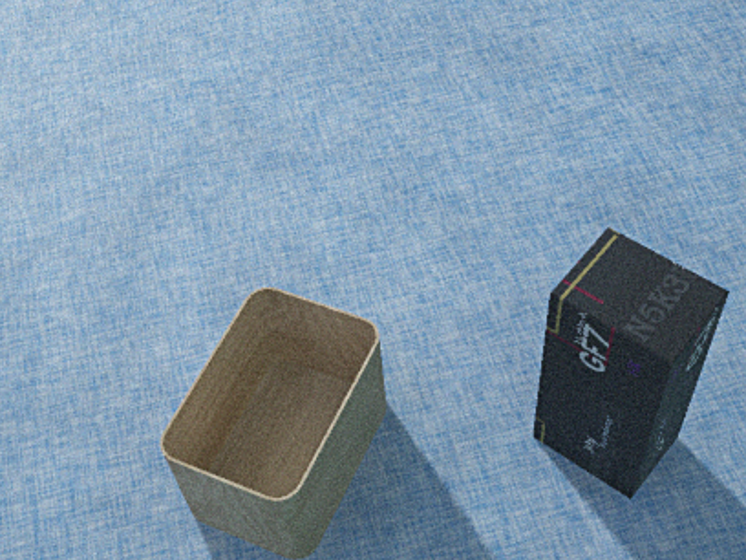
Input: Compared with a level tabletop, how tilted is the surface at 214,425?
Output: ~90°.
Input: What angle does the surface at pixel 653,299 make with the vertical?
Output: ~90°.
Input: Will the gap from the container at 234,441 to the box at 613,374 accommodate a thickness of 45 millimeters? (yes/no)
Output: Yes.
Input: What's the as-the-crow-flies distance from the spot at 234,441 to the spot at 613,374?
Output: ~226 millimeters.
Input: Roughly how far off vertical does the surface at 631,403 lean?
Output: ~0°.
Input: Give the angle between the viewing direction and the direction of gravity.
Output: ~37°.
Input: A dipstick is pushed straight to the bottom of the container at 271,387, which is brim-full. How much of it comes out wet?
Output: ~72 millimeters.
